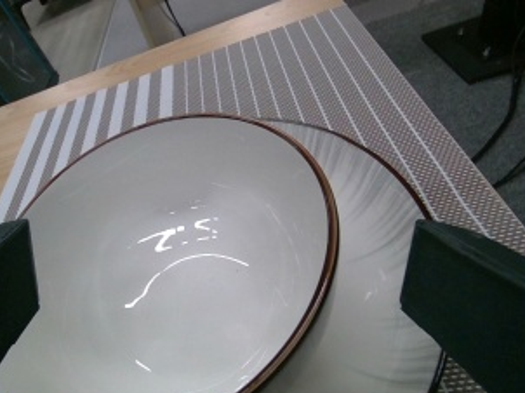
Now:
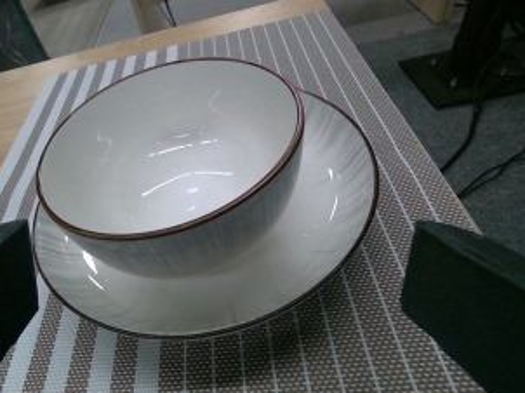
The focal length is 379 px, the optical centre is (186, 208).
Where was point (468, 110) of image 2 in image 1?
[506, 81]
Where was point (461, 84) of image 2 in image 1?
[496, 53]
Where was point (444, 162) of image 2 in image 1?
[483, 143]
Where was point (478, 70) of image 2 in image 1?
[515, 35]
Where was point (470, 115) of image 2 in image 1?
[509, 87]
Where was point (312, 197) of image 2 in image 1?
[350, 278]
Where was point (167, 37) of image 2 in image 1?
[162, 55]
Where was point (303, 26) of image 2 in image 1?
[316, 30]
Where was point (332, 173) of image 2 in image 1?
[376, 244]
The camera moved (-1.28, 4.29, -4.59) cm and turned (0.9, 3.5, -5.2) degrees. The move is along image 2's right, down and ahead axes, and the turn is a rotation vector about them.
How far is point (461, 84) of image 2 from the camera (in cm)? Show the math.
Match in image 1: (496, 53)
Lens distortion: small
Corrected for the turn = (496, 53) rotated by (-0.9, -3.5, 5.2) degrees = (469, 93)
Disparity in y = 93 − 84 = 9 px, too small to triangulate
Estimated depth ≈ 118.8 cm
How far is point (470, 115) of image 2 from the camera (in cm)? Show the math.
Match in image 1: (509, 87)
Lens distortion: small
Corrected for the turn = (509, 87) rotated by (-0.9, -3.5, 5.2) degrees = (478, 126)
Disparity in y = 126 − 115 = 11 px
Pixels from centre = 126 − 208 = -82 px
Depth = (focal length × move down − pixels from centre × move ahead) ÷ disparity = (379 × 4.29 − (-82) × (-4.59)) ÷ 11 = (1625.91 − 376.38) ÷ 11 = 1249.53 ÷ 11 = 113.6 cm
